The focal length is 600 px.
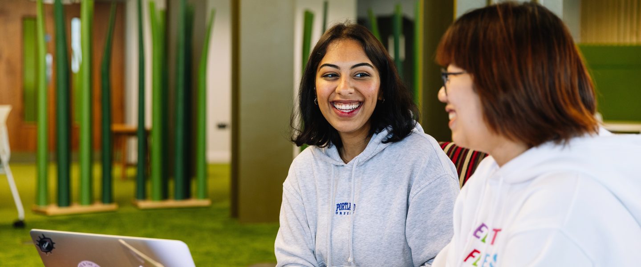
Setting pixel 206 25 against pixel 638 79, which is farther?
pixel 206 25

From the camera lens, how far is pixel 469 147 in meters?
0.96

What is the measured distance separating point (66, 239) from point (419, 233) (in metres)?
0.78

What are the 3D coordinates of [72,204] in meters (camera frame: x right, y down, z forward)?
(-1.91, 0.55, 4.65)

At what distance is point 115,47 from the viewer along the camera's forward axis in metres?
8.73

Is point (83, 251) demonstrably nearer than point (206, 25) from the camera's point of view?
Yes

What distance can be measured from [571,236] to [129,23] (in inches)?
344

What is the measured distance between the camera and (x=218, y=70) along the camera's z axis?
8.92 meters

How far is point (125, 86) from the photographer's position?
8.92m

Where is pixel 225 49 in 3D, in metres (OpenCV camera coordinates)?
(-1.39, -1.24, 8.87)

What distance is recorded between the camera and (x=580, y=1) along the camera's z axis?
704cm

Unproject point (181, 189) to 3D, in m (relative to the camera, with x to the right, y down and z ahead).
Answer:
(-1.13, 0.46, 4.92)

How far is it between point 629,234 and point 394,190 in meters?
0.73

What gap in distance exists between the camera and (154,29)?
183 inches

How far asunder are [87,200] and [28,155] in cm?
460

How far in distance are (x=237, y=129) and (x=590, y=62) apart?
237cm

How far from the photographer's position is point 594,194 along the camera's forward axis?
791mm

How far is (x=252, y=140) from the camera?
418 cm

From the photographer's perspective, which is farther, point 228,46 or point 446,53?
point 228,46

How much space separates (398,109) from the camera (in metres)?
1.61

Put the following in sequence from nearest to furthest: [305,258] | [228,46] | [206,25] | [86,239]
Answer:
1. [86,239]
2. [305,258]
3. [206,25]
4. [228,46]

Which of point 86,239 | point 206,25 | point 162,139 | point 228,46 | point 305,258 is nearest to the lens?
point 86,239
